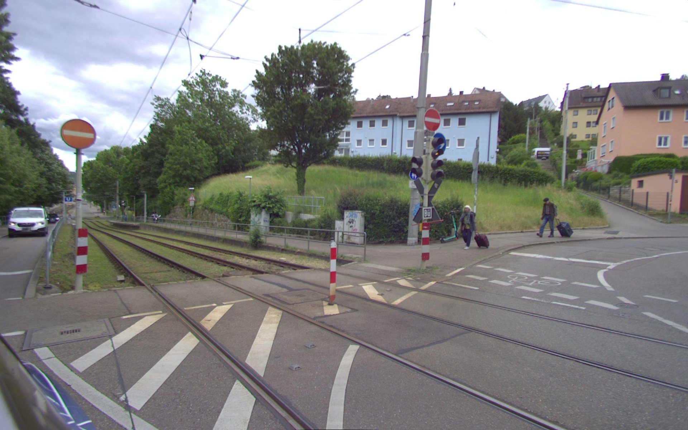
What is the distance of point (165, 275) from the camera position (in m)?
10.3

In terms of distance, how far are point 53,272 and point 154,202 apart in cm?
5316

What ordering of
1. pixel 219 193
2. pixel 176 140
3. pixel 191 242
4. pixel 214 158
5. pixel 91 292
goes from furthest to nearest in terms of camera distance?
pixel 214 158, pixel 176 140, pixel 219 193, pixel 191 242, pixel 91 292

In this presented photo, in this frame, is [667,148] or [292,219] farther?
[667,148]

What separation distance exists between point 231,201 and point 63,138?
22.2 m

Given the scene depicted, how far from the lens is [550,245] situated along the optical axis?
1351cm

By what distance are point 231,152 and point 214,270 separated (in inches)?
1965

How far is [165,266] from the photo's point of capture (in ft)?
41.3

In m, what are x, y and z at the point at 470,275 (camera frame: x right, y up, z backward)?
(3.19, -1.45, -8.66)

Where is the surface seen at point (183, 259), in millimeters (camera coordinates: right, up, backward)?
(-6516, -1854, -14986)

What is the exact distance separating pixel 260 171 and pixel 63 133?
142 feet

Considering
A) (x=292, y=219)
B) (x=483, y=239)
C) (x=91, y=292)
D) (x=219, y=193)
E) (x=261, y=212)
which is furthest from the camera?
(x=219, y=193)

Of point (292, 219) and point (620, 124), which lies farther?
point (620, 124)

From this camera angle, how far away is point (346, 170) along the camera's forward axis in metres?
42.0

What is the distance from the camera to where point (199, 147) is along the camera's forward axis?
2029 inches

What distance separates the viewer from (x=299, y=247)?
52.6ft

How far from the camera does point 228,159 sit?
56.9 m

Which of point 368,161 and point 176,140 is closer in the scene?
point 368,161

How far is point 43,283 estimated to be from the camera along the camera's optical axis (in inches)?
311

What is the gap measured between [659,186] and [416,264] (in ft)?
86.1

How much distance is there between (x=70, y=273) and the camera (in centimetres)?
954

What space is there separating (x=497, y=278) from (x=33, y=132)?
208 feet

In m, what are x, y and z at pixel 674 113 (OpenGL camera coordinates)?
(36.76, 10.74, -39.18)
